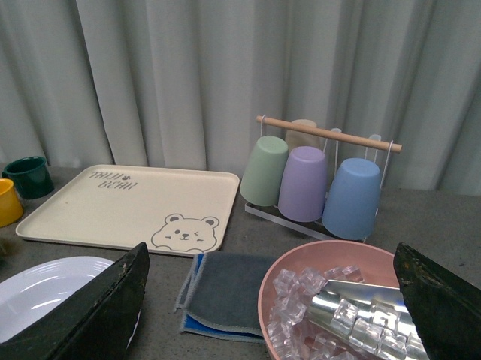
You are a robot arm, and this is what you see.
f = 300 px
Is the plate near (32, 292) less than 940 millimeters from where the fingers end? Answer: yes
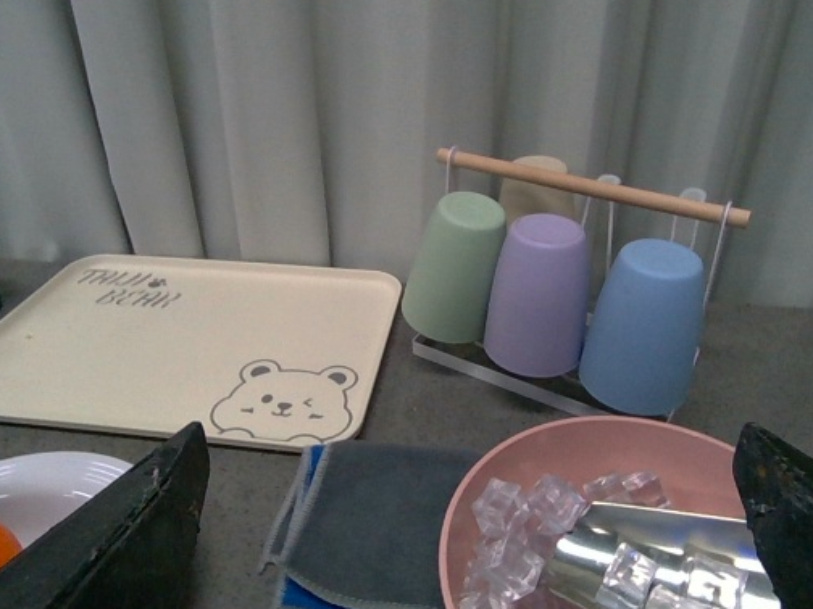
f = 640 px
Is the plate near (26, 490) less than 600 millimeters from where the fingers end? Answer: yes
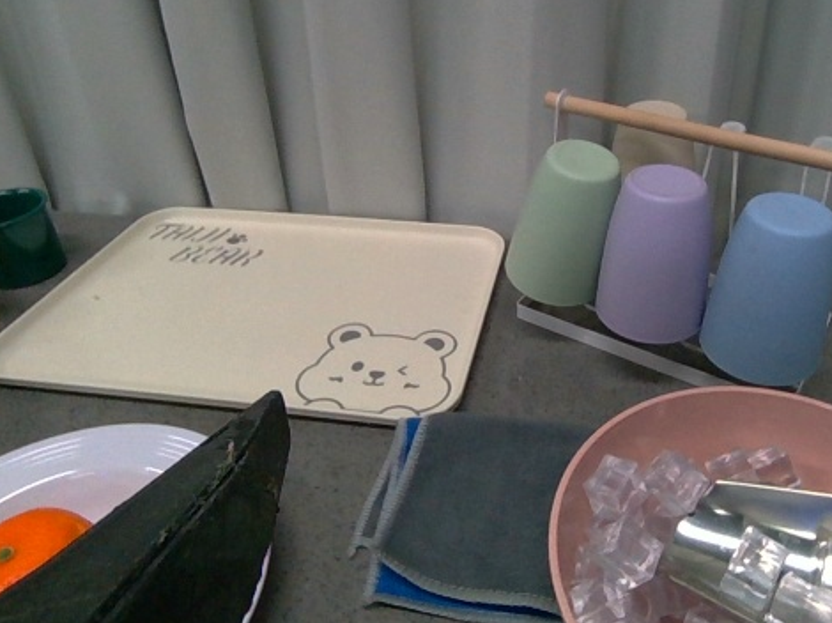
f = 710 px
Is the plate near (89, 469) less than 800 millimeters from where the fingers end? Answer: yes
